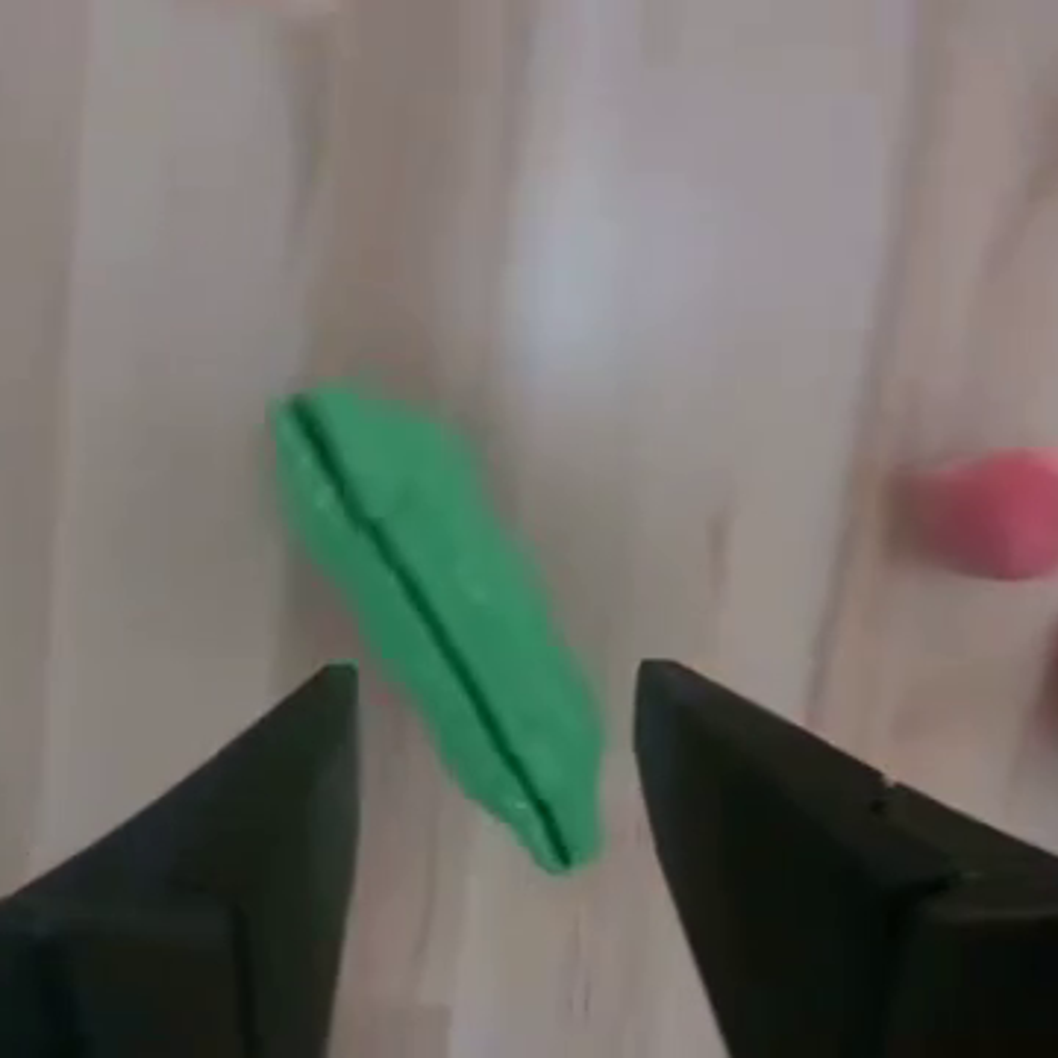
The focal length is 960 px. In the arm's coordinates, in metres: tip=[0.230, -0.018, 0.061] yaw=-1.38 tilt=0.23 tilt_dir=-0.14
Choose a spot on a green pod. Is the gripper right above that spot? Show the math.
Green pod: at (445, 624)
Spot straight below the gripper: (447, 595)
Offset right in the image ≈ 0.000 m
Offset up in the image ≈ -0.005 m
Image right, in the arm's axes = (cos(yaw), sin(yaw)) = (cos(-1.38), sin(-1.38)) = (0.190, -0.982)
Image up, in the arm's axes = (-sin(yaw), cos(yaw)) = (0.982, 0.190)
Move = offset right × image right + offset up × image up = 0.000 × (0.190, -0.982) + (-0.005) × (0.982, 0.190) = (-0.005, -0.001) m
Goal = tip + move = (0.230, -0.018) + (-0.005, -0.001) = (0.225, -0.019) m
Distance to move = √((-0.005)² + (-0.001)²) = 0.005 m
Lined up (within 0.02 m)? 0.005 < 0.02, so yes
